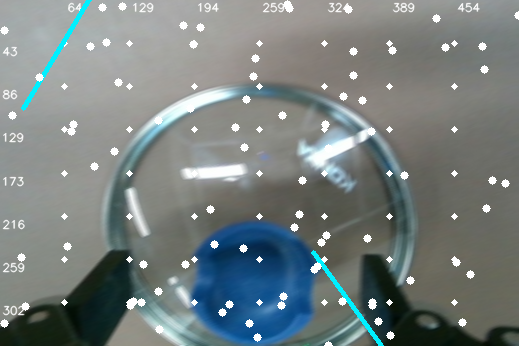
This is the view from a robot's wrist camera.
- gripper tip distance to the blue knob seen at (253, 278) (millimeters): 15
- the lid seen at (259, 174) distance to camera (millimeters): 223
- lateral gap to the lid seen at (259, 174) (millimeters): right by 4
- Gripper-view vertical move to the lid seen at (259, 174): up
